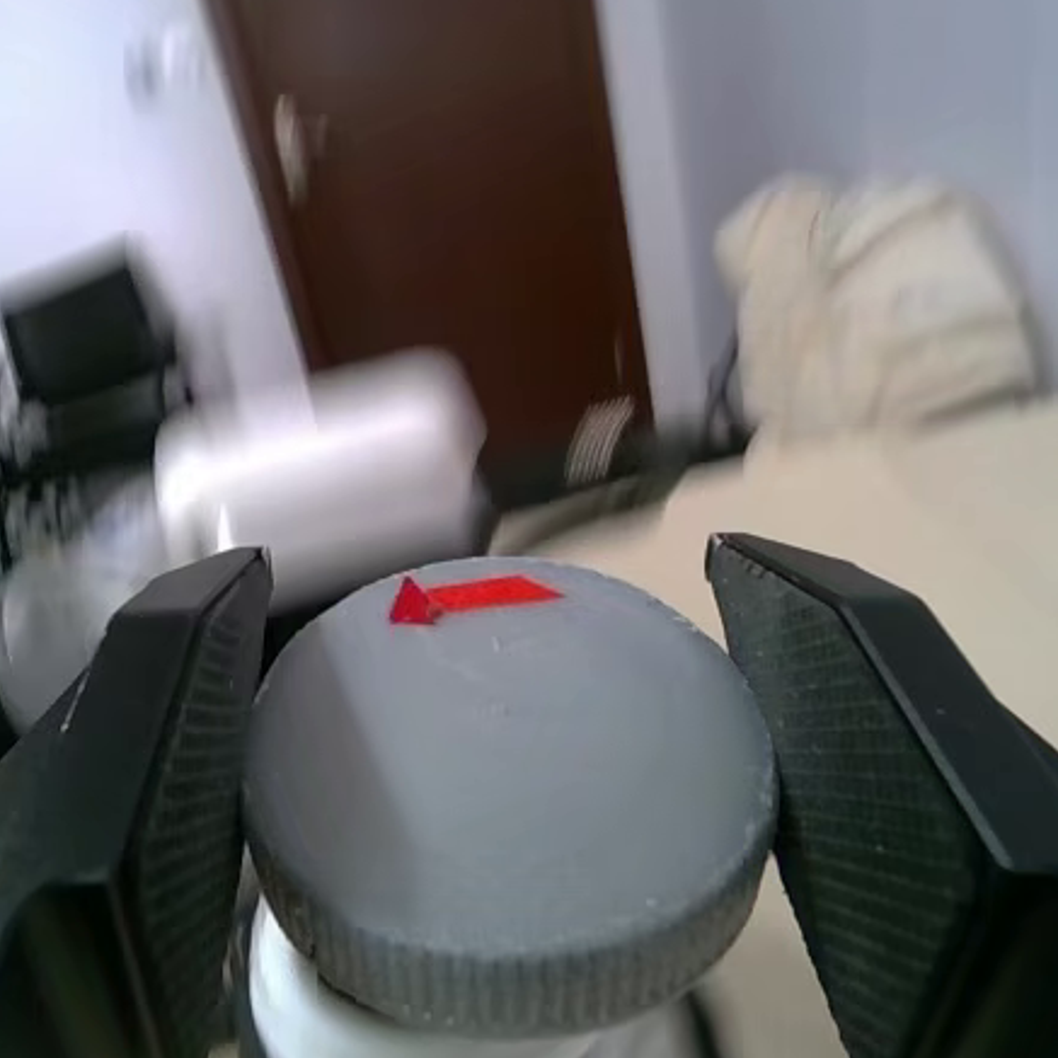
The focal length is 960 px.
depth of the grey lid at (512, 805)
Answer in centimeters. The depth is 7.7 cm.
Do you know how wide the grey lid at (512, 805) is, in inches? I'd say 1.7 in.
